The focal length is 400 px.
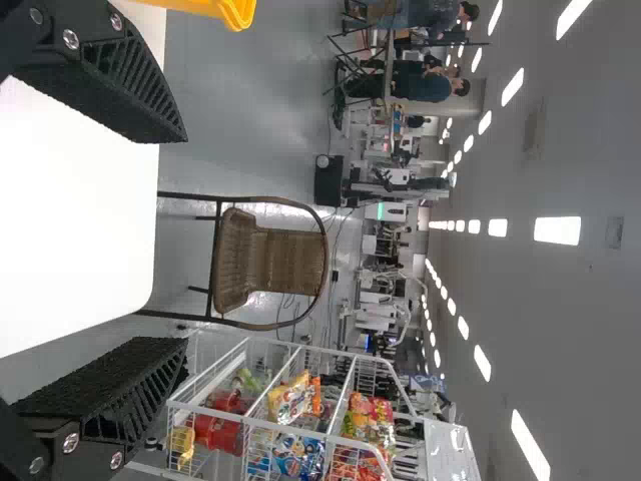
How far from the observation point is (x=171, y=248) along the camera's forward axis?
75.30 inches

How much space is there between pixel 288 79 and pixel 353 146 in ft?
13.159

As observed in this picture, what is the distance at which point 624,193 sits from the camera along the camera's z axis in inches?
118.90

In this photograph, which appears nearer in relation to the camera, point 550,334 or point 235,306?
point 235,306

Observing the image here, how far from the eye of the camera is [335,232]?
6299 millimetres

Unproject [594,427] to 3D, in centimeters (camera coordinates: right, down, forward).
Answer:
(216.4, 152.4, 314.1)

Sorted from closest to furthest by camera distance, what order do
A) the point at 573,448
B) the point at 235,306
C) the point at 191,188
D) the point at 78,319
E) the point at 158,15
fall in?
1. the point at 78,319
2. the point at 158,15
3. the point at 235,306
4. the point at 191,188
5. the point at 573,448

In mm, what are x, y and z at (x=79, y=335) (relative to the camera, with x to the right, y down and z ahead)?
(-883, 350, 1409)

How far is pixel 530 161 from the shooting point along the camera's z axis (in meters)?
5.250

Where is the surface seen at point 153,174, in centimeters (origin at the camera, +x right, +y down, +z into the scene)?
(-27.4, -10.2, 63.0)

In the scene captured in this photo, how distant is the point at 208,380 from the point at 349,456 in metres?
0.623

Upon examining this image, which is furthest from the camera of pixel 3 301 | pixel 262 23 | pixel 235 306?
pixel 262 23

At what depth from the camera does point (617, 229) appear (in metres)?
3.022

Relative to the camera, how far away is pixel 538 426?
13.835 feet

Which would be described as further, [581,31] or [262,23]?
[581,31]

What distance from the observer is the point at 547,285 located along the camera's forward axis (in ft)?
14.226

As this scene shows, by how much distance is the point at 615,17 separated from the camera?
3417 mm

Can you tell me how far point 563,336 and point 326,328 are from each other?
3349mm

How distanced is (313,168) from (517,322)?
3346 mm

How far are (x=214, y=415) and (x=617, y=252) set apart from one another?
3.200 meters

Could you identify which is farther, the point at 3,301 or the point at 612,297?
the point at 612,297

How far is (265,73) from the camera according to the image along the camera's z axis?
288.4cm

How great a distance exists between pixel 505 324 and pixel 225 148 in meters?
4.960
